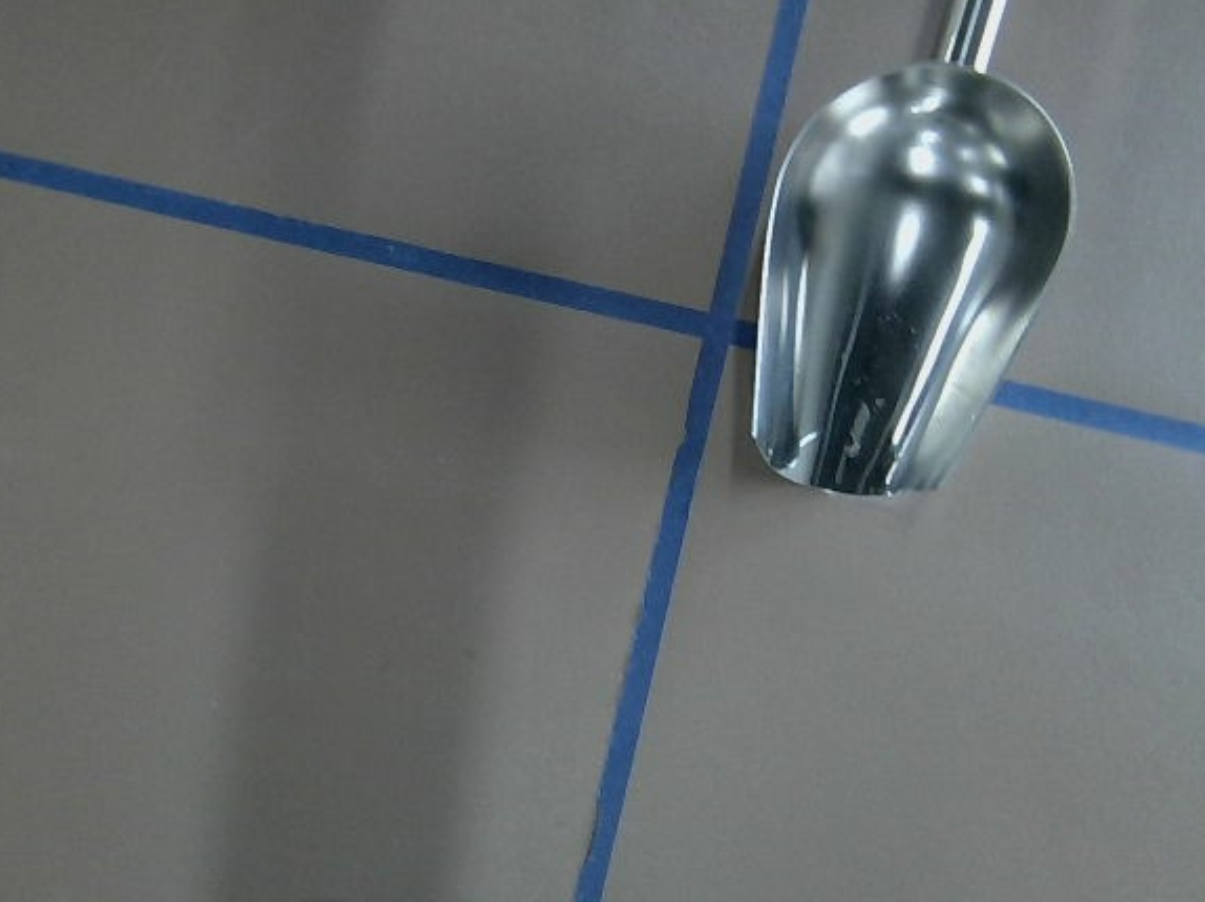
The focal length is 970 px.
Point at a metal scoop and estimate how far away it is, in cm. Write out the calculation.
Position in the image: (920, 221)
Opposite edges: (797, 138), (1059, 251)
Span in pixels = √((1059 − 797)² + (251 − 138)²) = 285 px
True span ≈ 9.4 cm
Depth = focal length × true span ÷ span in pixels = 970 × 9.4 ÷ 285 = 32.0 cm
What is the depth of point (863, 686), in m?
0.357
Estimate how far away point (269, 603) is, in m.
0.362
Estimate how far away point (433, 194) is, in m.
0.364
